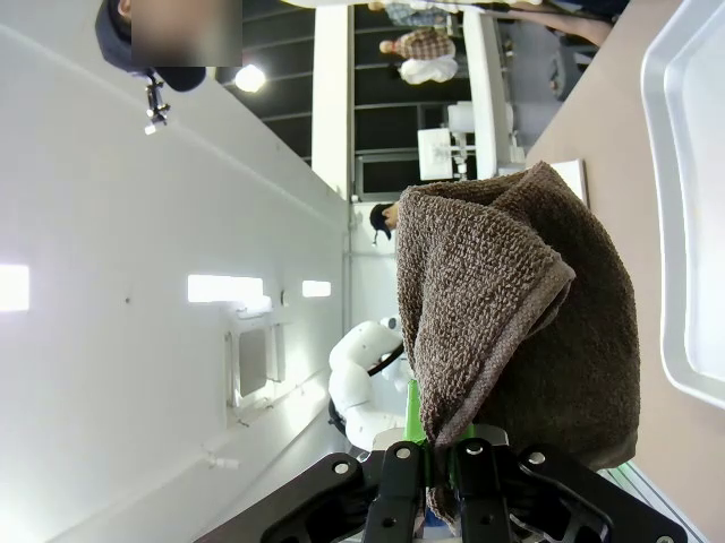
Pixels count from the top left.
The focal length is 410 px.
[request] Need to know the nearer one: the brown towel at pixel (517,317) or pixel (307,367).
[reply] Should be the brown towel at pixel (517,317).
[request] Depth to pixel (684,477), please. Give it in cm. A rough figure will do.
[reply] Pixel (684,477) sits about 29 cm away.
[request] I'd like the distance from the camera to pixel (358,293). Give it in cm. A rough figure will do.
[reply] Close to 631 cm.
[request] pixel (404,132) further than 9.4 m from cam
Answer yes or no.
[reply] No.
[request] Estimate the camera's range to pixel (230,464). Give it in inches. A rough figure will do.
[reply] About 105 in.
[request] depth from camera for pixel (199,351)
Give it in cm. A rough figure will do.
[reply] That's 257 cm.
